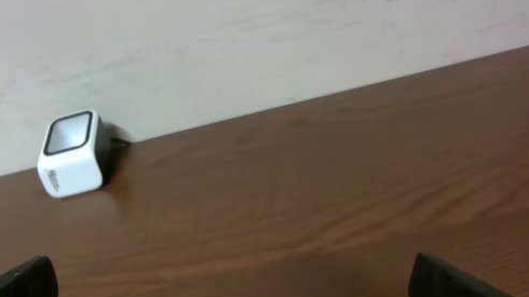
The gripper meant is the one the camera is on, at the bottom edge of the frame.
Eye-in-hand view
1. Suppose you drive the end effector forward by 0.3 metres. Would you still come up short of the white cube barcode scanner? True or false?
True.
